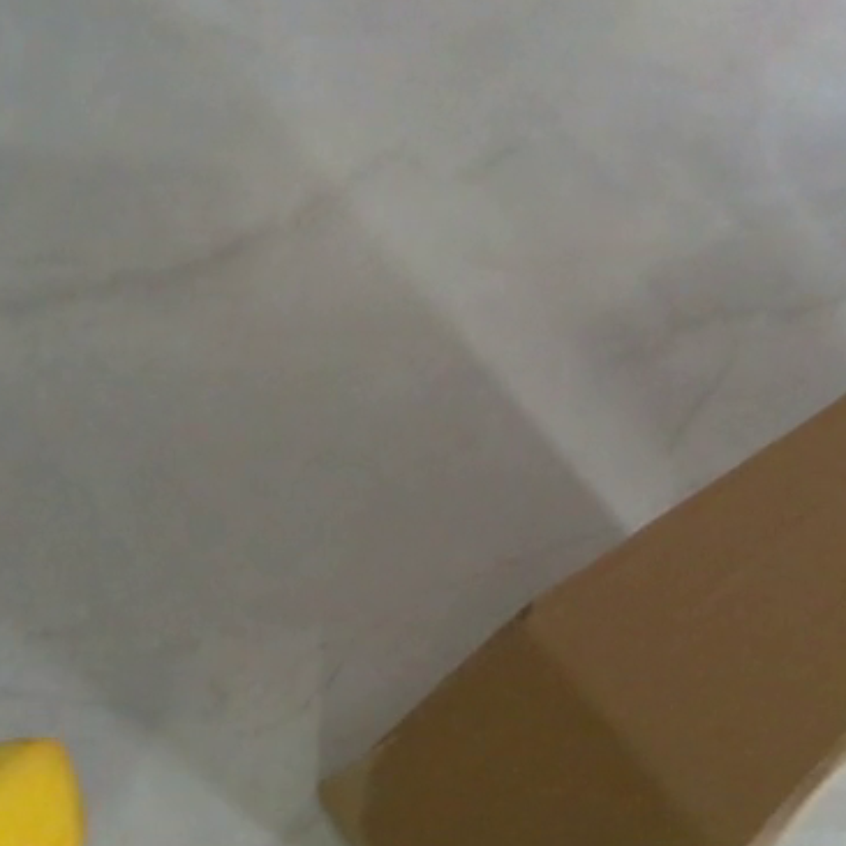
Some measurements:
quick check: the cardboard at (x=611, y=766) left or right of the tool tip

The answer is right.

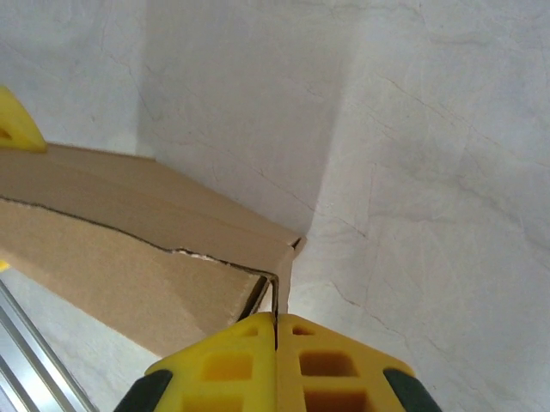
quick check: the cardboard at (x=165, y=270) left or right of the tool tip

The answer is left.

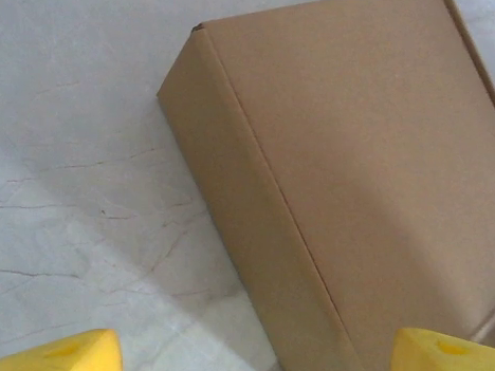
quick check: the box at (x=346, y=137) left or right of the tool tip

The answer is right.

